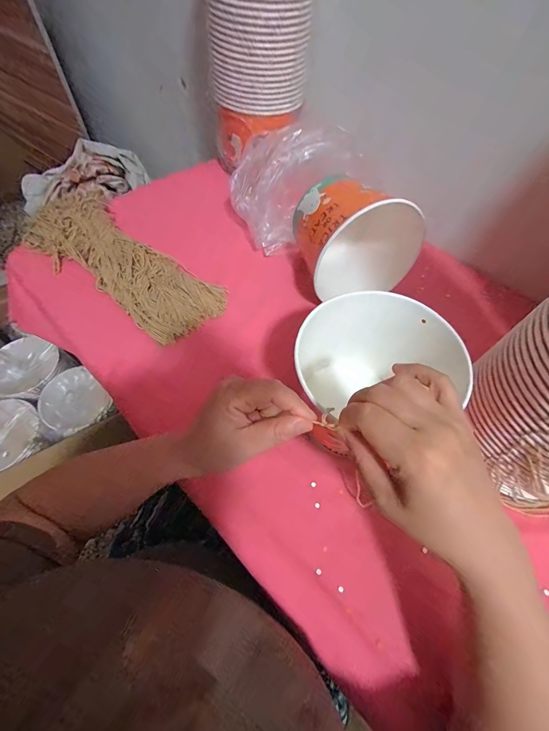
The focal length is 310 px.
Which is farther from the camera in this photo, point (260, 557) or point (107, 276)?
point (107, 276)

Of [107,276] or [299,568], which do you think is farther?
[107,276]

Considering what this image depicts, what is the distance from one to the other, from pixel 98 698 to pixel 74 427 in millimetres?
552

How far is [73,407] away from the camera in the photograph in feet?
2.163

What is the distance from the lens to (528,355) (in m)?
0.289

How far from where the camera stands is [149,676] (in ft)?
0.786

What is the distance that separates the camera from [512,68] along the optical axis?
0.381 metres

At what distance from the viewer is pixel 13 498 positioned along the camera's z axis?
298 millimetres

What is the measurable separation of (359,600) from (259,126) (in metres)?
0.719

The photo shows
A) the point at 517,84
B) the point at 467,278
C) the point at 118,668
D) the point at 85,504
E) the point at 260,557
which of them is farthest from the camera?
the point at 467,278

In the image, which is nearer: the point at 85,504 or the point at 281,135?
the point at 85,504

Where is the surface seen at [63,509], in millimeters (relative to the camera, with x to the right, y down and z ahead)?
(-200, 137, 289)

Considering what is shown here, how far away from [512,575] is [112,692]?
11.54 inches

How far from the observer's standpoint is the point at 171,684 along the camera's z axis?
238 mm

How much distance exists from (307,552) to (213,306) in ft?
1.125

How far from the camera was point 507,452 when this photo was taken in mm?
306

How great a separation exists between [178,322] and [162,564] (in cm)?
29.4

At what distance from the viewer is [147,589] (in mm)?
273

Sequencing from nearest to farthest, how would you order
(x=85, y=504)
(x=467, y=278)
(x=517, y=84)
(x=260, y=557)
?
1. (x=85, y=504)
2. (x=260, y=557)
3. (x=517, y=84)
4. (x=467, y=278)

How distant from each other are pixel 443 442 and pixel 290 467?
215 millimetres

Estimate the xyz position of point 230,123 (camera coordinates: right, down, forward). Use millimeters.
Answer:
(-82, -448, 565)

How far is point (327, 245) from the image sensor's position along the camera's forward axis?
1.269 feet

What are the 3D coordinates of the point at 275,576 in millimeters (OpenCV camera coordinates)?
(1, 217, 314)
